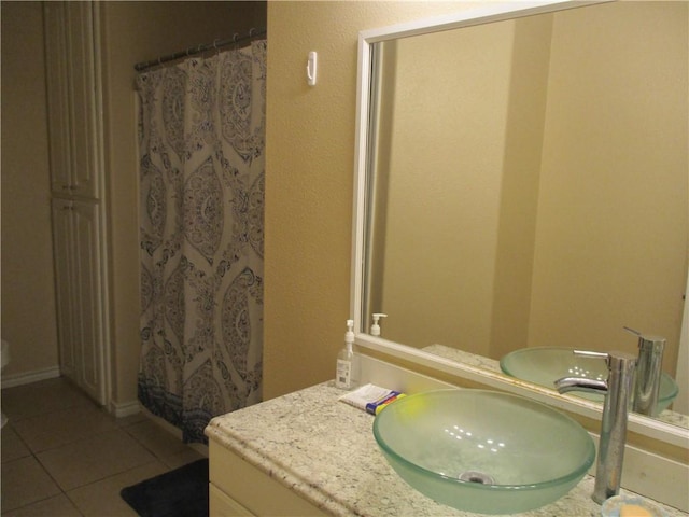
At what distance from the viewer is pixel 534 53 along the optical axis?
1.12 m

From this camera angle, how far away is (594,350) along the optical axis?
108 centimetres

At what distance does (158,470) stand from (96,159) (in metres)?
1.59

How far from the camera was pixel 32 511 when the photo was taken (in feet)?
6.95

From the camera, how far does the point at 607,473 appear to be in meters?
0.92

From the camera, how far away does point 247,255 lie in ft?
7.22

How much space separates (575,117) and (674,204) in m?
0.26

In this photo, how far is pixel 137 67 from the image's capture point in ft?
8.91

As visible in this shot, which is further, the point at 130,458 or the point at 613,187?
the point at 130,458

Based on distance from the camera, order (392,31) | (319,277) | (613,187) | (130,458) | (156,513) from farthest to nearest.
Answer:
(130,458), (156,513), (319,277), (392,31), (613,187)

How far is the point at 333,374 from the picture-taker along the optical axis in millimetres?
1545

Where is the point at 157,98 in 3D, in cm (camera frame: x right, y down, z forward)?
(-91, -78, 256)

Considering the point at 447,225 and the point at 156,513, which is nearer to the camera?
the point at 447,225

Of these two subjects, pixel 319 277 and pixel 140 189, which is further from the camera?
pixel 140 189

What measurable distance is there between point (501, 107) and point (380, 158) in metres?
0.34

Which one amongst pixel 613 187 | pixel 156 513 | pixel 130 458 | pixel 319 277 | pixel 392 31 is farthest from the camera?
pixel 130 458

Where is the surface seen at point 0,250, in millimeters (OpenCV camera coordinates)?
(-1980, -46, 3037)

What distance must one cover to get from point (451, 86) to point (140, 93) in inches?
78.2

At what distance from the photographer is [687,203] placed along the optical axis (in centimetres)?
94

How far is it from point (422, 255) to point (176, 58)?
68.1 inches

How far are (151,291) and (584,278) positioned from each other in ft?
7.53

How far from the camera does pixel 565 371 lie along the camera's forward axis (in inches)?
44.8

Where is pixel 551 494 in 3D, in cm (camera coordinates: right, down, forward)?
(33, 37, 84)
